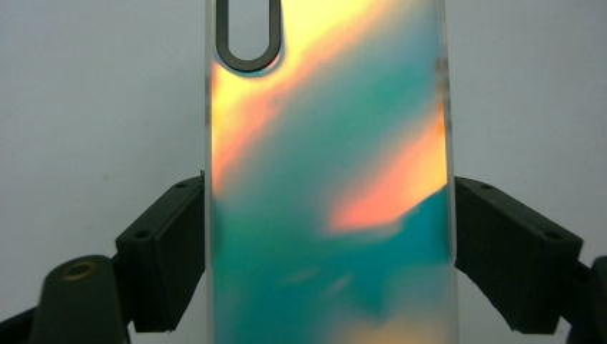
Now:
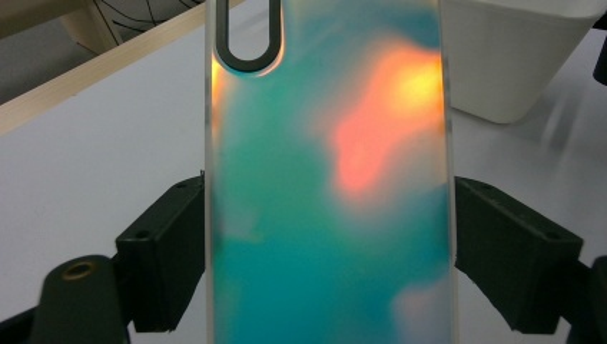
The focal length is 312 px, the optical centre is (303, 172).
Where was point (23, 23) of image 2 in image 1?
out of view
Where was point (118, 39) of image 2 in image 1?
out of view
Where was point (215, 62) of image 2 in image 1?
moved
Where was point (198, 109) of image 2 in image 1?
out of view
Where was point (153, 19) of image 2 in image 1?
out of view
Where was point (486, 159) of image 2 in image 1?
out of view
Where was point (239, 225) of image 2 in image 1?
moved
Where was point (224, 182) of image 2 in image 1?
moved
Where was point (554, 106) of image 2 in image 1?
out of view
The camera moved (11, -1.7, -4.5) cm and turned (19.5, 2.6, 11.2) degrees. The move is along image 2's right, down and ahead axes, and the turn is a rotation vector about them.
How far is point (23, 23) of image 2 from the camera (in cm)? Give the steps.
Same point in image 1: out of view, so can't triangulate
Depth ~ 120.8 cm
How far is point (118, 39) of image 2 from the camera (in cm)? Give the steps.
Same point in image 1: out of view, so can't triangulate
Depth ~ 148.6 cm
